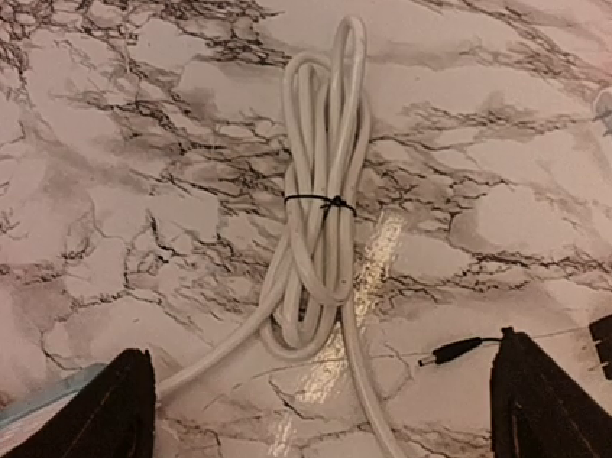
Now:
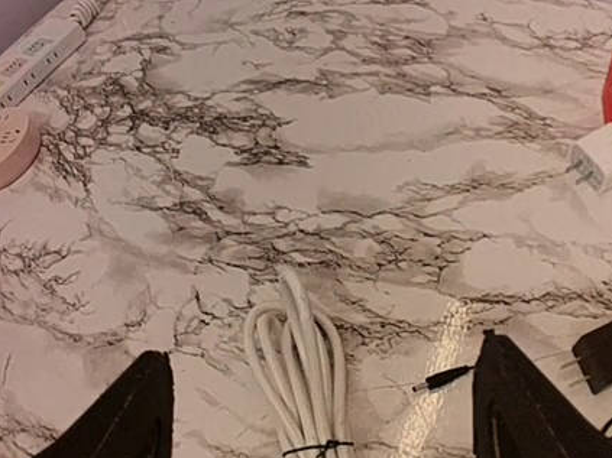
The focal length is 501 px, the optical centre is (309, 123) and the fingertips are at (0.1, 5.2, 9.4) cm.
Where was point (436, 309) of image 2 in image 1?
[445, 264]
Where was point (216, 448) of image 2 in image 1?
[177, 422]
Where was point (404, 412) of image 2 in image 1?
[405, 388]
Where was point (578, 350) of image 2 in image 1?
[597, 332]
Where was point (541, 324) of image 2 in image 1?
[559, 293]
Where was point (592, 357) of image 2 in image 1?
[611, 342]
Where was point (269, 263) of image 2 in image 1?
[245, 189]
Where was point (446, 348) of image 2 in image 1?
[456, 314]
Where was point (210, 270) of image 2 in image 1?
[170, 192]
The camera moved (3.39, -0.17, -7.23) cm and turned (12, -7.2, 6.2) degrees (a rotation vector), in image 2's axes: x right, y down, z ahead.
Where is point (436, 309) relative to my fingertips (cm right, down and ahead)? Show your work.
In image 1: (445, 264)
Lens distortion: large, but it mostly cancels out here
With the camera's turn undone = (445, 264) rotated by (-12, 7.2, -6.2) degrees = (554, 374)
Parallax in x = 554 - 436 = 118 px
Pixels from centre = 554 - 309 = 245 px
Depth = (focal length * move right - pixels from centre * move ahead) / parallax = (501 * 3.39 - 245 * (-7.23)) / 118 = (1698.39 - (-1771.35)) / 118 = 3469.74 / 118 = 29.4 cm
Right of the camera ≈ 8.0 cm
Down from the camera ≈ 11.7 cm
Offset = (right, down, depth) - fingertips = (8.0, 11.7, 29.4) - (0.1, 5.2, 9.4) = (7.9, 6.5, 20.0) cm
Between the fingers? no
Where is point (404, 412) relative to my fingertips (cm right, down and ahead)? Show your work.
In image 1: (405, 388)
Lens distortion: large, but it mostly cancels out here
With the camera's turn undone = (405, 388) rotated by (-12, 7.2, -6.2) degrees = (533, 538)
Parallax in x = 533 - 404 = 129 px
Pixels from centre = 533 - 309 = 224 px
Depth = (focal length * move right - pixels from centre * move ahead) / parallax = (501 * 3.39 - 224 * (-7.23)) / 129 = (1698.39 - (-1619.52)) / 129 = 3317.91 / 129 = 25.7 cm
Right of the camera ≈ 5.6 cm
Down from the camera ≈ 17.0 cm
Offset = (right, down, depth) - fingertips = (5.6, 17.0, 25.7) - (0.1, 5.2, 9.4) = (5.5, 11.8, 16.3) cm
Between the fingers? no
